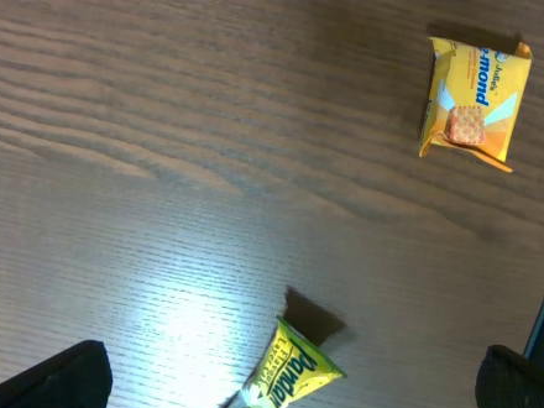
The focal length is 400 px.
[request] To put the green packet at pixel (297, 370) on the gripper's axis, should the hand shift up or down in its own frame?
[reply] down
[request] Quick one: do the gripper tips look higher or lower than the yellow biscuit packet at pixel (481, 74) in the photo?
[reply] lower
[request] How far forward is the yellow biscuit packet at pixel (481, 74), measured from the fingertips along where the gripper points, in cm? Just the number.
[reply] 17.3
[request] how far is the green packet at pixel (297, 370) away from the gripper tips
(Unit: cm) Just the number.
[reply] 16.2
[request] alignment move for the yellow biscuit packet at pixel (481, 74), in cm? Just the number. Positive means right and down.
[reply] [11.0, -4.8]
